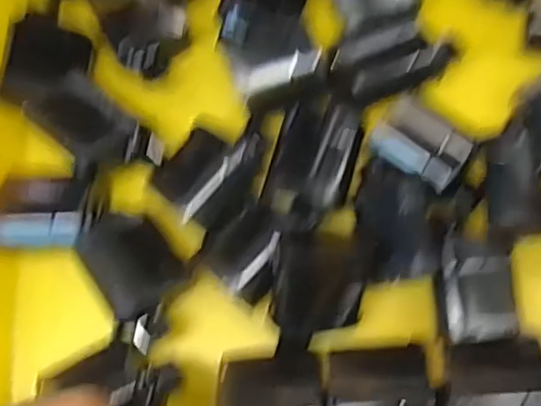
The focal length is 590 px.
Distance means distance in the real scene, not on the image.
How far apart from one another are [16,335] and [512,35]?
0.265 metres

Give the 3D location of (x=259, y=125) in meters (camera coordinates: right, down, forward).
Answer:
(-0.003, -0.034, 0.272)

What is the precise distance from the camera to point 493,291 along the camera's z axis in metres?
0.233

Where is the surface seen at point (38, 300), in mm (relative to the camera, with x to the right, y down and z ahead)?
(-102, 45, 287)

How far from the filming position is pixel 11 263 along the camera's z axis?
28.2 centimetres

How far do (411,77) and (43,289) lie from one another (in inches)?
7.62

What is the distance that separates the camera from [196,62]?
1.000 feet

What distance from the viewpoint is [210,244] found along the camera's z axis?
0.265m

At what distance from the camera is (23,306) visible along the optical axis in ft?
0.925

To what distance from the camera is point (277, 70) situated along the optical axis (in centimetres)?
26.8

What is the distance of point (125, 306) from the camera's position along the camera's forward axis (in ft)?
0.827

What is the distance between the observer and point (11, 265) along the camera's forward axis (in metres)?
0.282

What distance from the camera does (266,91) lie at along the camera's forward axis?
0.269 m

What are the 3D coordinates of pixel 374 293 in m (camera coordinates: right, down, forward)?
(0.046, 0.039, 0.248)
